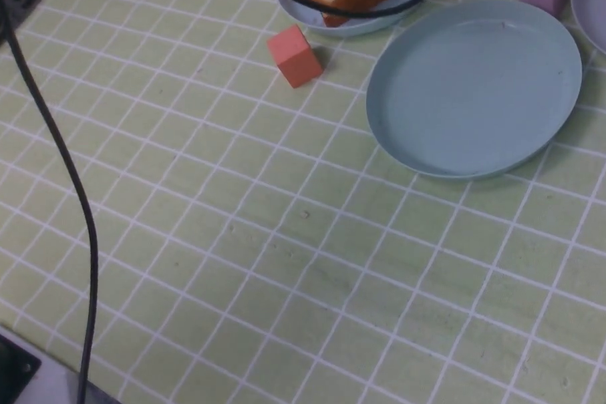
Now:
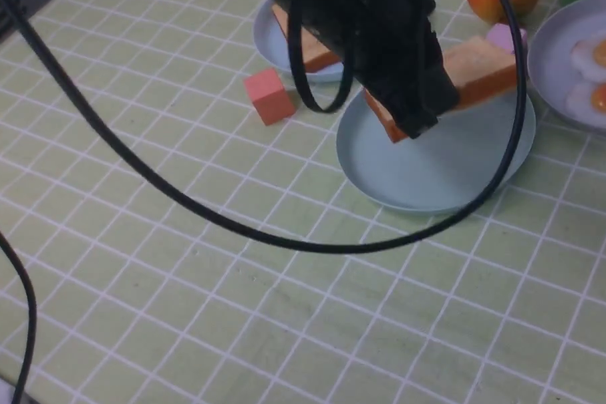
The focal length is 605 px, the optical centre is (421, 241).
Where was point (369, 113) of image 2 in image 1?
[400, 68]
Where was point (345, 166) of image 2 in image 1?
[377, 130]
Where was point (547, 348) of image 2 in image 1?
[598, 324]
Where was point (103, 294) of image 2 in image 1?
[145, 275]
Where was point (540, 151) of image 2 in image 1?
[587, 102]
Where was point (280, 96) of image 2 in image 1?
[307, 55]
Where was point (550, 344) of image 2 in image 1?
[601, 319]
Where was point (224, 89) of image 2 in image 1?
[249, 50]
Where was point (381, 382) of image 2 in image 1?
[424, 362]
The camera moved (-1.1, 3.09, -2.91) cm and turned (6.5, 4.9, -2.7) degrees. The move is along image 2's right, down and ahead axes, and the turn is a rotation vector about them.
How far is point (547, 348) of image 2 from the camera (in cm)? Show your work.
In image 1: (598, 324)
Lens distortion: small
With the camera's turn undone = (598, 324) rotated by (-6.5, -4.9, 2.7) degrees = (541, 400)
Shift in y = 400 − 348 = 52 px
Pixels from centre = 400 − 241 = 159 px
Depth = (focal length × move down − pixels from centre × move ahead) ÷ shift = (605 × 3.09 − 159 × (-2.91)) ÷ 52 = (1869.45 − (-462.69)) ÷ 52 = 2332.14 ÷ 52 = 44.8 cm
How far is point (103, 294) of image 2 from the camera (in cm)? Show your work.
In image 1: (145, 275)
Lens distortion: small
With the camera's turn undone = (145, 275) rotated by (-6.5, -4.9, 2.7) degrees = (73, 333)
Shift in y = 333 − 294 = 39 px
Pixels from centre = 333 − 241 = 92 px
Depth = (focal length × move down − pixels from centre × move ahead) ÷ shift = (605 × 3.09 − 92 × (-2.91)) ÷ 39 = (1869.45 − (-267.72)) ÷ 39 = 2137.17 ÷ 39 = 54.8 cm
